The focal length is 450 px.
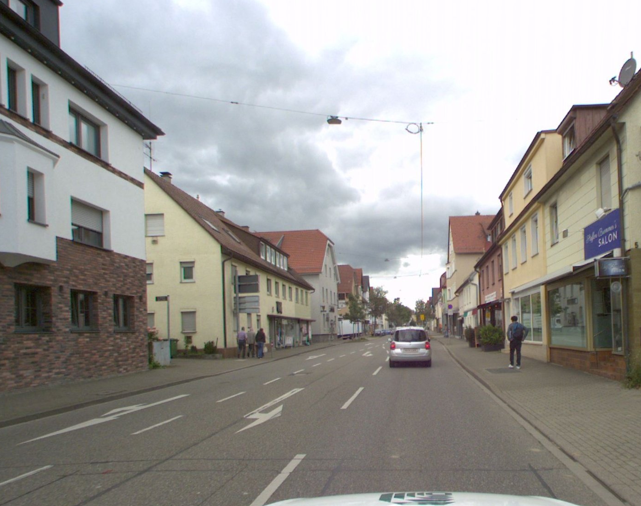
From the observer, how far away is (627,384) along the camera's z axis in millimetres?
8181

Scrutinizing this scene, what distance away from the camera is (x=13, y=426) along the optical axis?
30.1 feet

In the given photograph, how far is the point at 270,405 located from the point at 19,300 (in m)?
8.47

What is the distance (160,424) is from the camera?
797 cm

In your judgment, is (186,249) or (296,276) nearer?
(186,249)

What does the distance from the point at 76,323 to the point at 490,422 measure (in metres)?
13.4

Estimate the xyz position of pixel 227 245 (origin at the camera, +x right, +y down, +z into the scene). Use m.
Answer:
(-4.89, -0.24, 26.88)

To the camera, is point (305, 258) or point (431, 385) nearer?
point (431, 385)

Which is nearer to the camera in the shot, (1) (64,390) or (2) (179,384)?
(1) (64,390)

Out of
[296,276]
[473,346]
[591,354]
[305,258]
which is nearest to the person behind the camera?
[591,354]

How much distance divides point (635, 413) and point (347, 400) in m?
5.45

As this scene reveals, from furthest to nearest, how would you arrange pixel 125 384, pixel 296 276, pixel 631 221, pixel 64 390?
1. pixel 296 276
2. pixel 125 384
3. pixel 64 390
4. pixel 631 221

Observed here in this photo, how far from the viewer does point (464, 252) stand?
50.2m

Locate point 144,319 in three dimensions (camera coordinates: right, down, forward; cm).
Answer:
(-645, 261, 1841)

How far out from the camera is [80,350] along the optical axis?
15.0 m

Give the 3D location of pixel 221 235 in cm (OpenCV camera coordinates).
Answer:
(-566, -88, 2935)

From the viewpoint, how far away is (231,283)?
90.1 ft

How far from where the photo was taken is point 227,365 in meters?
21.1

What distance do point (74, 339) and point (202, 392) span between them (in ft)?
16.4

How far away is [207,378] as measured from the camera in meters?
16.6

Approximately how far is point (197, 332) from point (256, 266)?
7.30 m

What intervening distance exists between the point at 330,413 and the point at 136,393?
7.37 m

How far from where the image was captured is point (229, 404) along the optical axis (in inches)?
381
